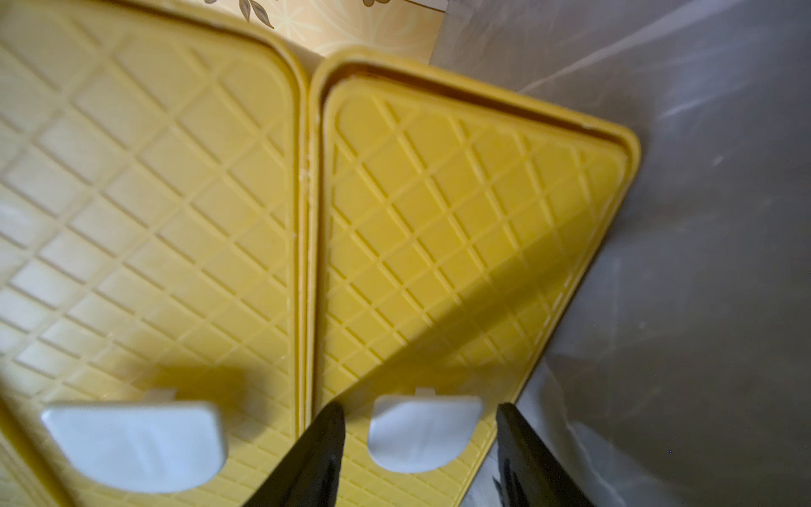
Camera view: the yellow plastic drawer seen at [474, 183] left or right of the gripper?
right
